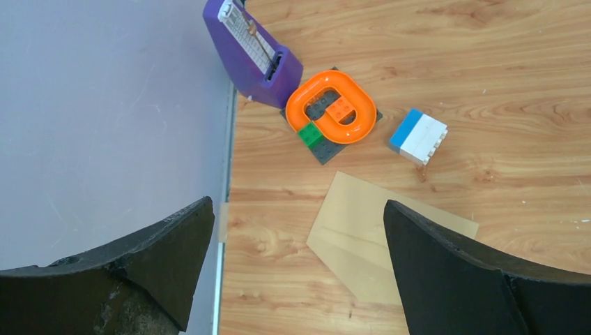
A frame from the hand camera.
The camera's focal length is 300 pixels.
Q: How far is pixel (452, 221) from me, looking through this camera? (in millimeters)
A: approximately 430 millimeters
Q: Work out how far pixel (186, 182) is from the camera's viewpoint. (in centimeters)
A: approximately 48 centimeters
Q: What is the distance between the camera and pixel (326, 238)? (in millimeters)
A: approximately 472 millimeters
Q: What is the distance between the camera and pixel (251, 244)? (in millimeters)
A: approximately 506 millimeters
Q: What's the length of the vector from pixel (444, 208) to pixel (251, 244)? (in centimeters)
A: approximately 31 centimeters
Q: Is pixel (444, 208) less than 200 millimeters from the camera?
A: no
